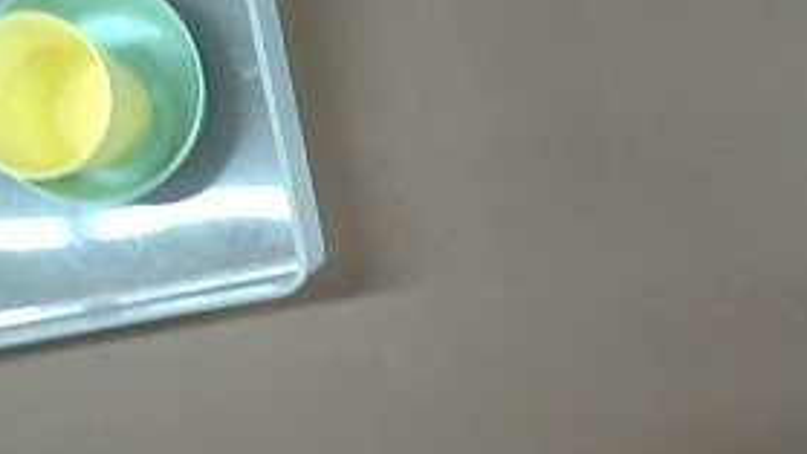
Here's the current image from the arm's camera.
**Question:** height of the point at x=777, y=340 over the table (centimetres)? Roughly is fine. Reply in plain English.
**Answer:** Its height is 0 cm.

